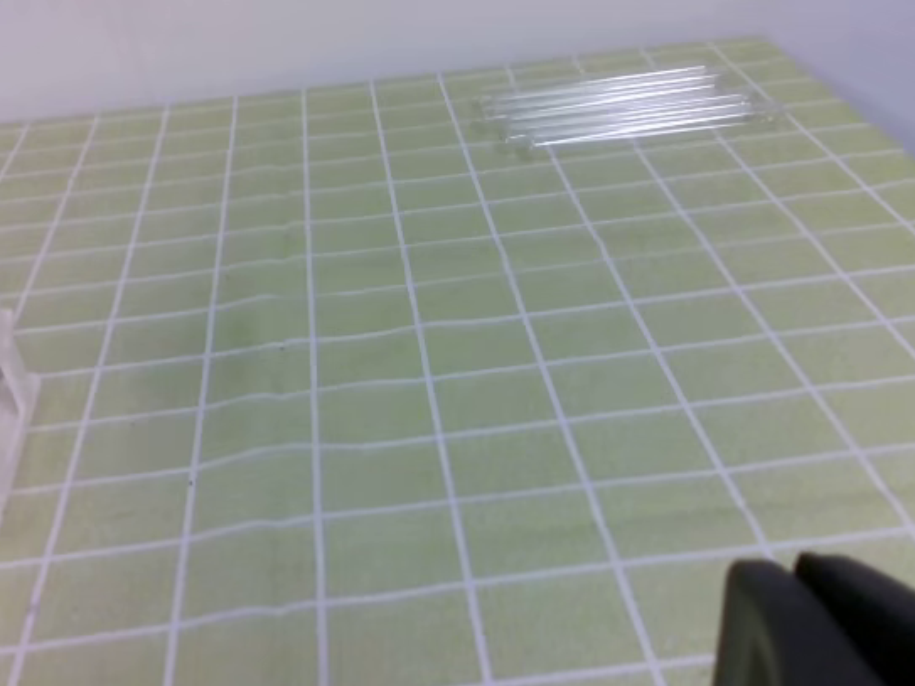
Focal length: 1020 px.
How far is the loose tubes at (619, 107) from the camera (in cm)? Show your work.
Actual span ≈ 16.1 cm
Endpoints: (488, 123), (746, 92)
Apparent span = √((746 − 488)² + (123 − 92)²) = 260 px
Depth = focal length × actual span / apparent span = 1020 × 16.1 / 260 = 63.2 cm
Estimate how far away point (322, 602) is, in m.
0.327
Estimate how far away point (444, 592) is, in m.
0.326
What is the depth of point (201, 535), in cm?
35.7
